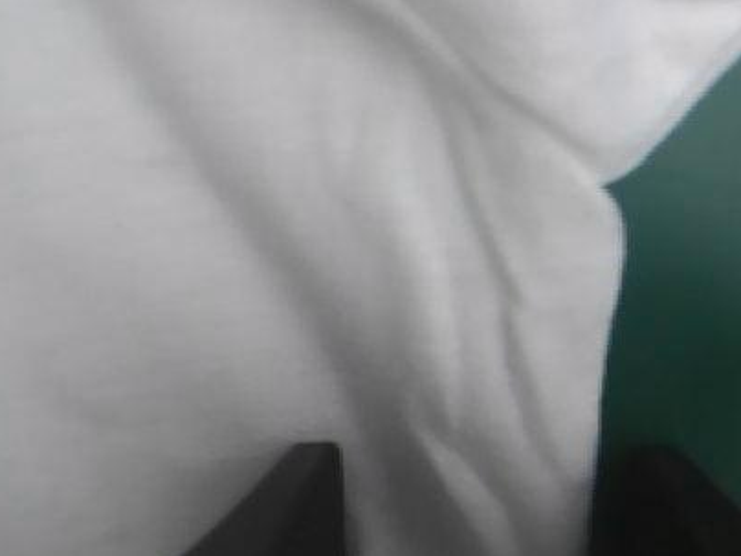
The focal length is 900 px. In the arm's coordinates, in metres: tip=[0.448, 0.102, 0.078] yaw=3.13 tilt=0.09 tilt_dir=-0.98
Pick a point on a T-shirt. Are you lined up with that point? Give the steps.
T-shirt: at (255, 149)
Going straight down, the gripper lands at: (486, 511)
Gap right in the image ≈ -0.027 m
Gap up in the image ≈ 0.049 m
Image right, in the arm's axes = (cos(yaw), sin(yaw)) = (cos(3.13), sin(3.13)) = (-1.000, 0.012)
Image up, in the arm's axes = (-sin(yaw), cos(yaw)) = (-0.012, -1.000)
Move = gap right × image right + gap up × image up = -0.027 × (-1.000, 0.012) + 0.049 × (-0.012, -1.000) = (0.026, -0.049) m
New position = tip + move = (0.448, 0.102) + (0.026, -0.049) = (0.474, 0.053) m
Length of the move = √(0.026² + (-0.049)²) = 0.055 m
Lined up (within 0.02 m)? 0.055 ≥ 0.02, so no
